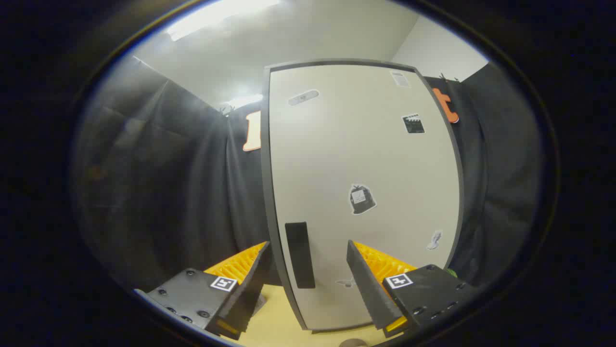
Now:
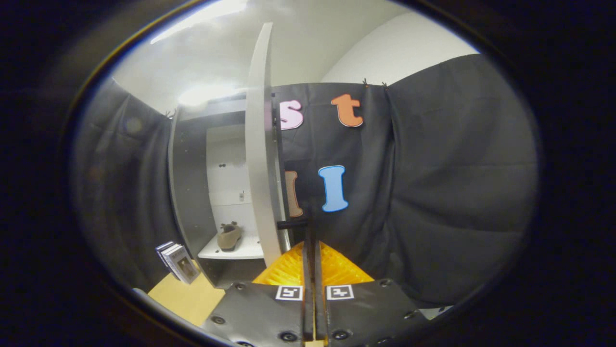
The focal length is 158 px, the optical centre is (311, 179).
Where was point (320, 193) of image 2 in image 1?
hidden
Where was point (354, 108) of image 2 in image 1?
[447, 103]
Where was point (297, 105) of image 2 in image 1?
hidden
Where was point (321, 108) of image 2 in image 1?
hidden
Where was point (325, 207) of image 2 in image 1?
hidden
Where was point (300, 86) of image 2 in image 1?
hidden
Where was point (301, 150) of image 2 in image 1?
hidden
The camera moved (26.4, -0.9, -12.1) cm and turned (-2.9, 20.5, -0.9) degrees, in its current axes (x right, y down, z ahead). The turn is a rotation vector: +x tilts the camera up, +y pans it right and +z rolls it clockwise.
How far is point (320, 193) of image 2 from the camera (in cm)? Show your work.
Match in image 1: hidden, so can't triangulate
Estimated depth ≈ 86.7 cm
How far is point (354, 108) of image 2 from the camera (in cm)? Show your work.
Match in image 1: (447, 103)
Lens distortion: too large to triangulate
Estimated depth ≈ 81.5 cm
